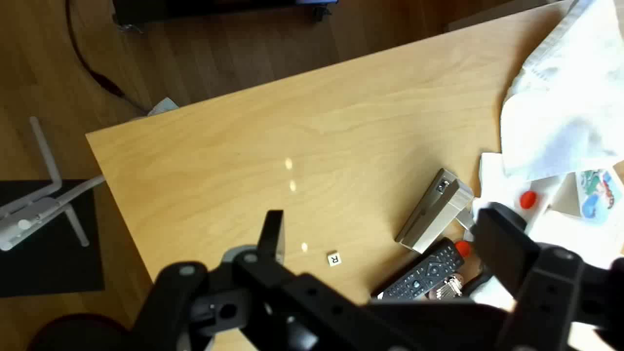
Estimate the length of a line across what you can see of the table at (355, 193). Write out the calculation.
Real size: about 35.2 cm
Edges: (321, 68), (380, 281)
Size in pixels = sqrt((380 - 321)^2 + (281 - 68)^2) = 221 px
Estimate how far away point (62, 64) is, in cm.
109.5
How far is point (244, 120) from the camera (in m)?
0.495
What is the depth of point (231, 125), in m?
0.493
